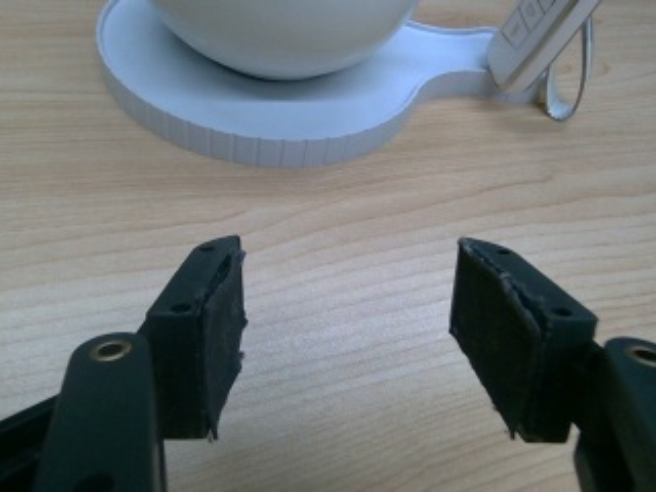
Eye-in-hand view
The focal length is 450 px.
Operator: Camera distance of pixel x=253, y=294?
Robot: 6.2 inches
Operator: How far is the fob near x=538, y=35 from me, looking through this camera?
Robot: 8.5 inches
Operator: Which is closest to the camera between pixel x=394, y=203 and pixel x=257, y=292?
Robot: pixel x=257, y=292
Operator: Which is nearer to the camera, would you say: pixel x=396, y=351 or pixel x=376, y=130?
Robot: pixel x=396, y=351
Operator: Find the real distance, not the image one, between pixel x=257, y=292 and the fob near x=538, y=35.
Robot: 7.1 inches
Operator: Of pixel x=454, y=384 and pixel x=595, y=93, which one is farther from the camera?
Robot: pixel x=595, y=93
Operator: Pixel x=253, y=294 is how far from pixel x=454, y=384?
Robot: 3.0 inches
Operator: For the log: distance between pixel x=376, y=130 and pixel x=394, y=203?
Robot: 1.5 inches
